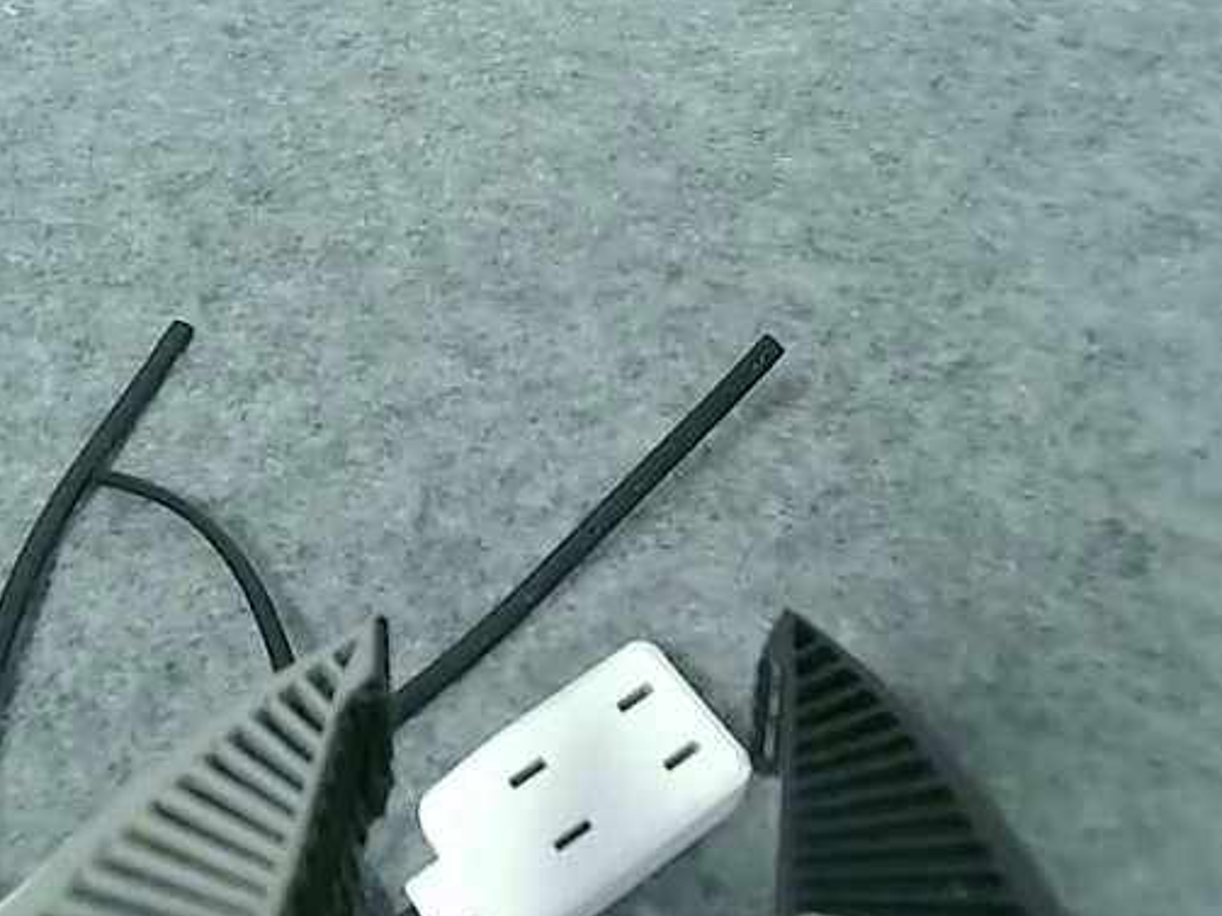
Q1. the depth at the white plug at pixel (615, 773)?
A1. 17.7 cm

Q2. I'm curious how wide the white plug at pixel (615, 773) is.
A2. 3.1 cm

